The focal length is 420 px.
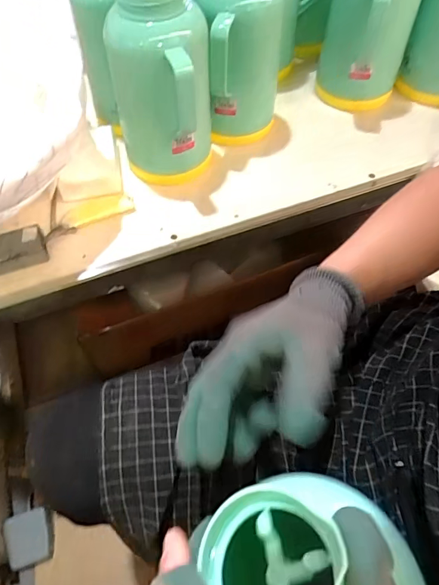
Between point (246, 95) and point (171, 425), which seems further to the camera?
point (246, 95)

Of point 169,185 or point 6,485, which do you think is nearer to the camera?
point 169,185

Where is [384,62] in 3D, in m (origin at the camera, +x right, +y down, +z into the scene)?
(0.261, -0.366, 0.659)

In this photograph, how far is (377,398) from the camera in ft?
1.431

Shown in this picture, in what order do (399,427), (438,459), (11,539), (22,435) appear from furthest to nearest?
(22,435) > (11,539) > (399,427) > (438,459)

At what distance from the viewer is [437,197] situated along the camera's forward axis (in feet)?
1.311

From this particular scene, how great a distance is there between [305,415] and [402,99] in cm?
66.2

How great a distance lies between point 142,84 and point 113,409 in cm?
51.6

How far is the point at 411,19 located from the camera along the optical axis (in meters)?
0.619

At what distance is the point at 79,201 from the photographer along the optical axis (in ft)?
2.022

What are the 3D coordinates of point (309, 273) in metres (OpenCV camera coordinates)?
(0.078, -0.017, 0.371)

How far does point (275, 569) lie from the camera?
0.740ft

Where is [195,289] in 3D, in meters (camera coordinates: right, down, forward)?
(-0.064, -0.009, 1.060)

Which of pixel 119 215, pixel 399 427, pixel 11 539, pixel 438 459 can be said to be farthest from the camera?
pixel 11 539

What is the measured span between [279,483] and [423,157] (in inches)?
22.39

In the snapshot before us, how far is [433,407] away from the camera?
34.7cm

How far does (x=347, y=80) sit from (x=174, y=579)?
746 millimetres

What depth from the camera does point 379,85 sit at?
698 millimetres

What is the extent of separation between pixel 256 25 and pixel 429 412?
0.491m

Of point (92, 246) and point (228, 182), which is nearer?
point (92, 246)

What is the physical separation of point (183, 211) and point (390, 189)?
0.337 metres

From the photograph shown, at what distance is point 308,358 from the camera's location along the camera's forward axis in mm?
305

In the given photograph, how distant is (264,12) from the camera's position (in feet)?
1.746
